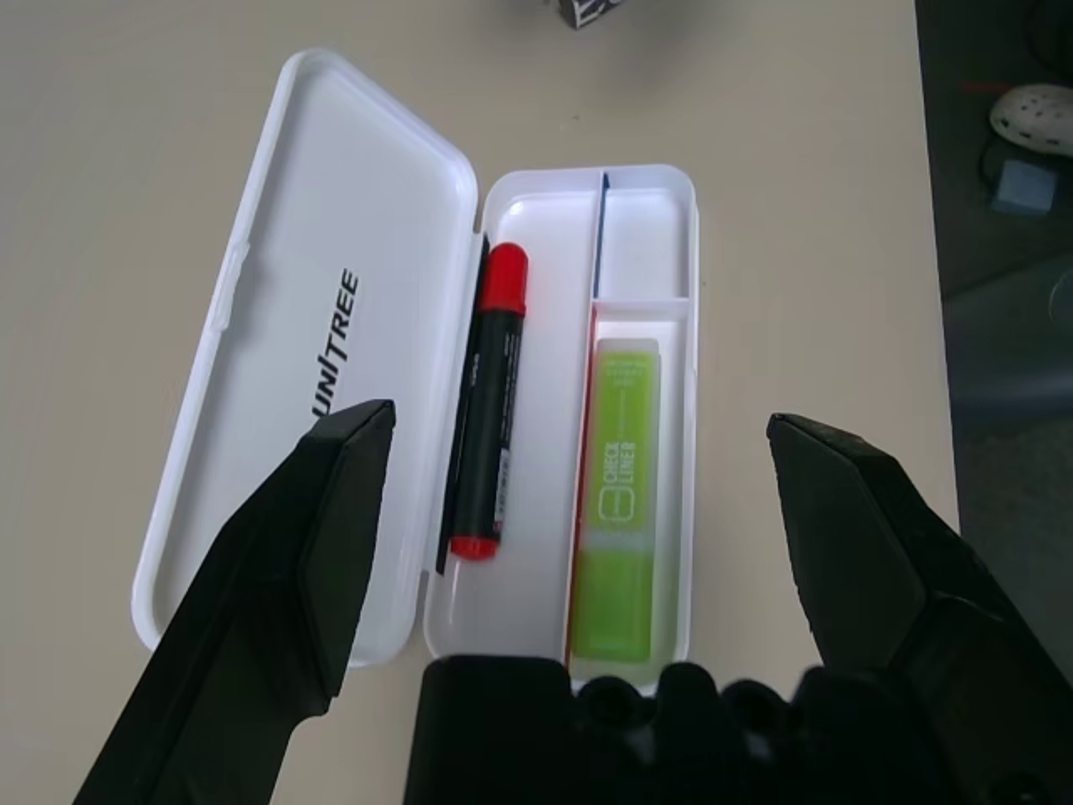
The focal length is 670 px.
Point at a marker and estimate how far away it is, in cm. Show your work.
Position in the image: (500, 309)
Opposite edges: (469, 399), (512, 404)
Span in the image = sqrt((512 - 469)^2 + (404 - 399)^2) = 43 px
Physical span ≈ 1.6 cm
Distance = focal length * physical span / span in the image = 670 * 1.6 / 43 = 24.9 cm
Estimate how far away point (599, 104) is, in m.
0.302
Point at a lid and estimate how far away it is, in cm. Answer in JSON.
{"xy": [347, 309], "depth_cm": 22.8}
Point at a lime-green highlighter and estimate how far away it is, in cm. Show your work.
Position in the image: (616, 549)
Opposite edges: (610, 659), (622, 339)
Span in the image = sqrt((622 - 610)^2 + (659 - 339)^2) = 320 px
Physical span ≈ 11.2 cm
Distance = focal length * physical span / span in the image = 670 * 11.2 / 320 = 23.4 cm
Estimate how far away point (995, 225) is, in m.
1.120
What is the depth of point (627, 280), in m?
0.263
